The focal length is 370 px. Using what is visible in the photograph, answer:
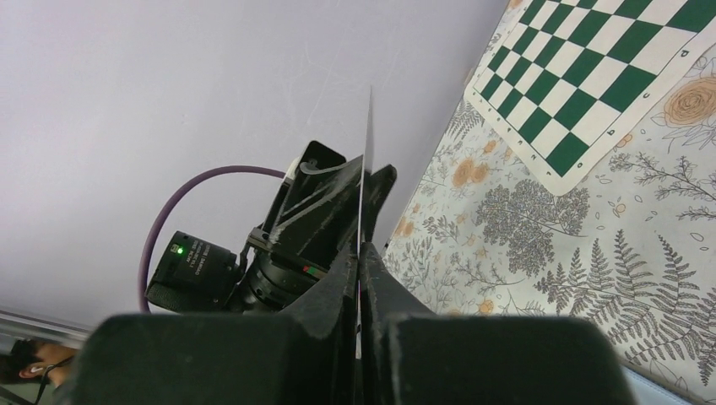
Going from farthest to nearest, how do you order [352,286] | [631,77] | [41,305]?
[41,305]
[631,77]
[352,286]

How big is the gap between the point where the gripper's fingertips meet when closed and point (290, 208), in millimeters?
116

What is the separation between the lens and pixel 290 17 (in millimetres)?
612

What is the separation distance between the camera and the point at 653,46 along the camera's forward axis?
31.9 centimetres

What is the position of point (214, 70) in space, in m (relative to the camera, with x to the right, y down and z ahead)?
(-0.247, -0.228, 0.607)

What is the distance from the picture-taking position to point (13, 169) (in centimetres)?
58.5

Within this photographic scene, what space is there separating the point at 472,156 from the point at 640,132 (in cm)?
23.3

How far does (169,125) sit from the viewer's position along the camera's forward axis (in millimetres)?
615

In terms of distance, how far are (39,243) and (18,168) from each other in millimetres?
130

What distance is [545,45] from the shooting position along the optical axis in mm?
462

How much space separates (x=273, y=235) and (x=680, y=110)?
0.318 metres

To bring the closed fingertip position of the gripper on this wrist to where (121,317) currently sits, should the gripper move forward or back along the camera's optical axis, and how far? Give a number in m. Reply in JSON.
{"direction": "back", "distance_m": 0.114}

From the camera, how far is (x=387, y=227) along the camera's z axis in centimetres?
73.8

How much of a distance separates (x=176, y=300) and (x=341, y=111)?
47.8cm

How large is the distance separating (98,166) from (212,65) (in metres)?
0.257

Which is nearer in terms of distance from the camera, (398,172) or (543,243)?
(543,243)

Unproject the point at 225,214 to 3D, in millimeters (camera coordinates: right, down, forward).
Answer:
(-250, 15, 671)

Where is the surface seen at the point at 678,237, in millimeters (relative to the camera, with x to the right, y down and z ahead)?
(216, 21, 246)

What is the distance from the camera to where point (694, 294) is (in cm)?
22.7

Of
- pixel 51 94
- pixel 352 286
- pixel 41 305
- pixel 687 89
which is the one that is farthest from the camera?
pixel 41 305

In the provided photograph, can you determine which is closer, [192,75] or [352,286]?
[352,286]

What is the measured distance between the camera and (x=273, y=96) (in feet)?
2.095

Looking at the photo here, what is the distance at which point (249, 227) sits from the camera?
27.01 inches

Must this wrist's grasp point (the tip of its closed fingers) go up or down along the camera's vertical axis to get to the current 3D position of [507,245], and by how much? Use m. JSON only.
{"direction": "down", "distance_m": 0.024}

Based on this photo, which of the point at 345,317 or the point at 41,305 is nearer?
the point at 345,317

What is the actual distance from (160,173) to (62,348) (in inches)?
15.37

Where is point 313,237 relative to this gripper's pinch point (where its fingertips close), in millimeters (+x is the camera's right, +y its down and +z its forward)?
(-28, 1, 74)
